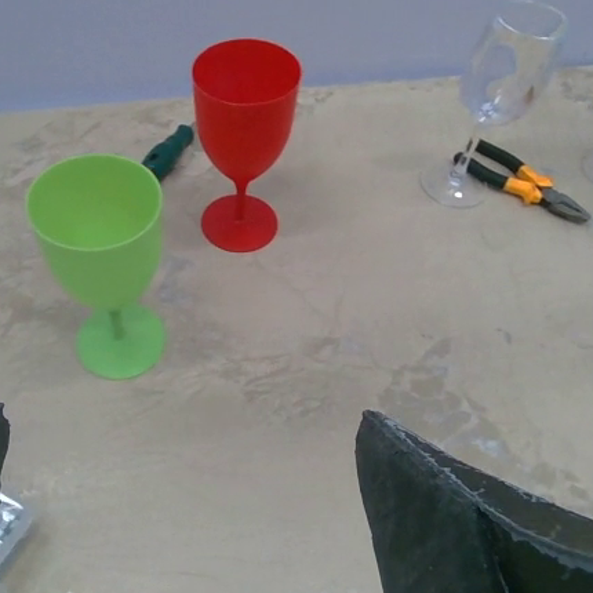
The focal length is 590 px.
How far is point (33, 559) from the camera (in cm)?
40.3
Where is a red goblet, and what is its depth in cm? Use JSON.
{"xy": [247, 73], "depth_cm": 47.1}
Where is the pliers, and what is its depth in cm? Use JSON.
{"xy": [533, 186], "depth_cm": 59.3}
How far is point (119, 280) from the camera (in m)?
0.374
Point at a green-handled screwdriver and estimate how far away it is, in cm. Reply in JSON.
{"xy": [163, 159], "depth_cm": 59.4}
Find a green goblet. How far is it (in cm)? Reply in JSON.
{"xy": [94, 197], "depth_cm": 40.5}
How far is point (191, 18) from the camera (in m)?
0.623
